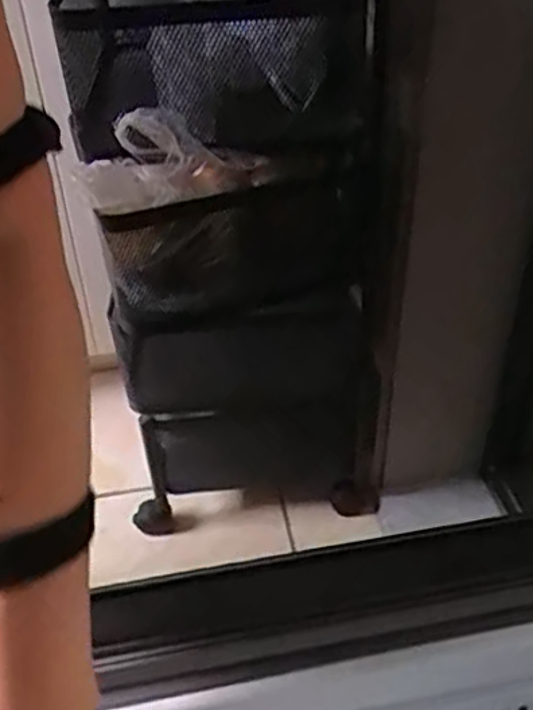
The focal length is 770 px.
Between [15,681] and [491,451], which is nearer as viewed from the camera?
[15,681]

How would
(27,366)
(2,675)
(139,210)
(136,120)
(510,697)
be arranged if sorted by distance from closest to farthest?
1. (27,366)
2. (2,675)
3. (510,697)
4. (136,120)
5. (139,210)

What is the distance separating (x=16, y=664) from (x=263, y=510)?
2.549 feet

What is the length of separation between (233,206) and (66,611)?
0.437 m

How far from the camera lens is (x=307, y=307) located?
0.842 metres

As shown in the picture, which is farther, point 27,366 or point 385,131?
point 385,131

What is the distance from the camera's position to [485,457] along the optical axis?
1.048 m

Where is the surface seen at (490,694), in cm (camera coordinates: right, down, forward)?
(12.6, 19.1, 44.5)

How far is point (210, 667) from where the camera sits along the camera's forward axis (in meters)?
0.401

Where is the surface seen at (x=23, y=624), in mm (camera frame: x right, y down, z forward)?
(-96, 106, 310)

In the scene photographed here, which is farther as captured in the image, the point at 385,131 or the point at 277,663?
the point at 385,131

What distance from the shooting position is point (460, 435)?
1.070 metres

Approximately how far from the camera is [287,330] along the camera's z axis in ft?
2.827

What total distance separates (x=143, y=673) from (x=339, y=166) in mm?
516

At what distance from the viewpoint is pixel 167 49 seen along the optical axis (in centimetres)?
68.1

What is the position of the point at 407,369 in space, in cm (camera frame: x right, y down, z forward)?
(20.4, 1.9, 111.4)

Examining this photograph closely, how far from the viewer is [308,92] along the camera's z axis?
0.708m

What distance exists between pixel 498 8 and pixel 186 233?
15.87 inches

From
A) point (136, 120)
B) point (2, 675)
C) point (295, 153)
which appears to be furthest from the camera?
point (295, 153)

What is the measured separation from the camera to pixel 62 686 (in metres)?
0.324

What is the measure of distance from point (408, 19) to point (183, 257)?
289 millimetres

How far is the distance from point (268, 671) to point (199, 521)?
2.240ft

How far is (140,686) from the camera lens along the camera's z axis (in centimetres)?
39.4
